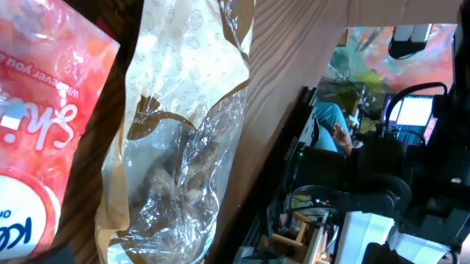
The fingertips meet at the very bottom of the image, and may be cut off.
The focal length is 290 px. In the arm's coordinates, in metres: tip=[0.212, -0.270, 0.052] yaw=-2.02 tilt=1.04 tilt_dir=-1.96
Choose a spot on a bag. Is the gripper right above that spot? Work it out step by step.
Bag: pixel (27, 55)
Where the gripper would land: (81, 199)
Error right in the picture ≈ -0.025 m
Error up in the picture ≈ 0.064 m
Picture right, in the arm's axes = (cos(yaw), sin(yaw)) = (cos(-2.02), sin(-2.02)) = (-0.434, -0.901)
Picture up, in the arm's axes = (-sin(yaw), cos(yaw)) = (0.901, -0.434)
Move = error right × picture right + error up × picture up = -0.025 × (-0.434, -0.901) + 0.064 × (0.901, -0.434) = (0.069, -0.005) m
New position = tip + move = (0.212, -0.270) + (0.069, -0.005) = (0.281, -0.275) m
Distance to move = √(0.069² + (-0.005)²) = 0.069 m
Lined up (within 0.02 m)? 0.069 ≥ 0.02, so no
